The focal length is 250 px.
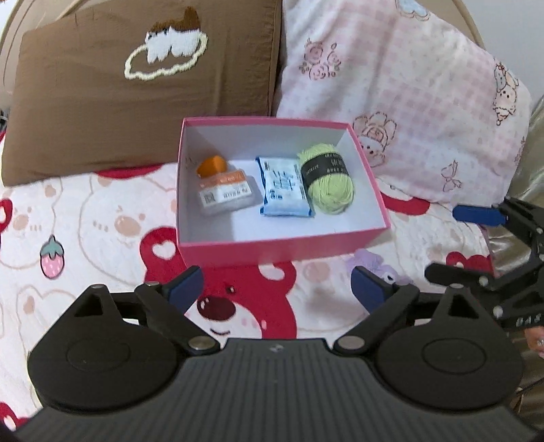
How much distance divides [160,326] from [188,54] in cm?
39.8

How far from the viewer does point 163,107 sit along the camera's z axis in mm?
363

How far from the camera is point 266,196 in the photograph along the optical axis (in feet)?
1.369

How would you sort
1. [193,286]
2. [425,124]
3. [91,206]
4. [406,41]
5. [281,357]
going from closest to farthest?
[281,357] → [193,286] → [406,41] → [91,206] → [425,124]

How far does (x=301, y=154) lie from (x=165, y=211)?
0.831 feet

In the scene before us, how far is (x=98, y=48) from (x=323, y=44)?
40.6 cm

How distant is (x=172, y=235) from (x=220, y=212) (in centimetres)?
8.6

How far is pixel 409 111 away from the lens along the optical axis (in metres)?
0.406

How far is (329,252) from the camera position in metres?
0.386

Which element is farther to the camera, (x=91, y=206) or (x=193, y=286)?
(x=91, y=206)

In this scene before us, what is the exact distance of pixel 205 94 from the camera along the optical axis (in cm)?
36.3

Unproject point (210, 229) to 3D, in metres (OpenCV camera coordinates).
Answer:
(-0.101, 0.031, 0.392)

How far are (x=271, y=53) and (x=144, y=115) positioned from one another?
0.236 m

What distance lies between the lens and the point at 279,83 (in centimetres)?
43.5

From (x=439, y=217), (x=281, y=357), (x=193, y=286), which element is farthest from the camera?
(x=439, y=217)

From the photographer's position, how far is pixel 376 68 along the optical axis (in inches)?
14.16

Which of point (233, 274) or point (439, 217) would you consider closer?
point (233, 274)

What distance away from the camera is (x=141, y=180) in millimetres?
406

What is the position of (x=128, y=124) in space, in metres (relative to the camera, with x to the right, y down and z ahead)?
(-0.249, -0.145, 0.361)

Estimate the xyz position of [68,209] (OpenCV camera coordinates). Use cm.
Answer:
(-38.1, 0.0, 35.3)

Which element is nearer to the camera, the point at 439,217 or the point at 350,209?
the point at 350,209

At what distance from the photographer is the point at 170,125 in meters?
0.381

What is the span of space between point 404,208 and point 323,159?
8.69 inches
